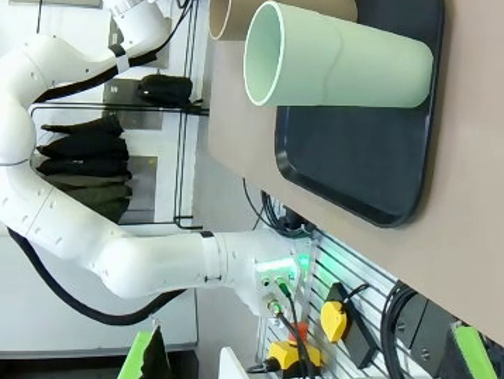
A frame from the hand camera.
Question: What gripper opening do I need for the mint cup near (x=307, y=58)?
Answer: 2.9 inches

